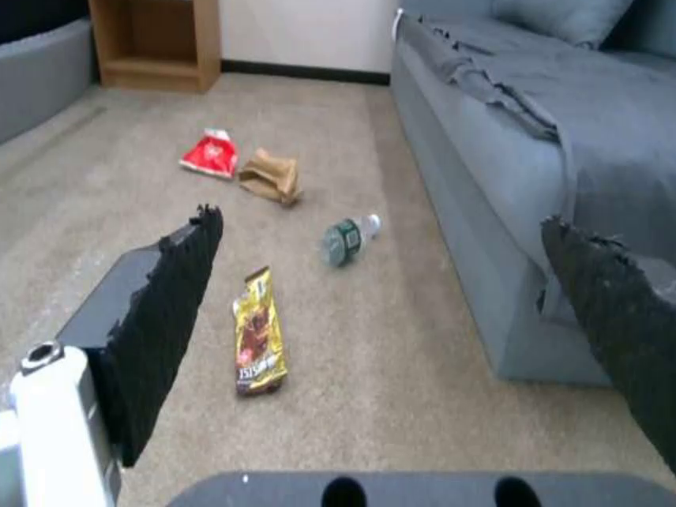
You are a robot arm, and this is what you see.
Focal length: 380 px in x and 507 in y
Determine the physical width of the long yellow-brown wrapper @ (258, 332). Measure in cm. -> 7.7
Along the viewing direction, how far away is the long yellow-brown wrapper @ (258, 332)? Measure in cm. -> 63.6
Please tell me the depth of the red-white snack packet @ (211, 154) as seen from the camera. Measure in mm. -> 1053
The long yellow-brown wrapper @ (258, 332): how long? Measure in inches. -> 7.8
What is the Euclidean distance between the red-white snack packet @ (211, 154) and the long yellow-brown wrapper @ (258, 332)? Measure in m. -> 0.551
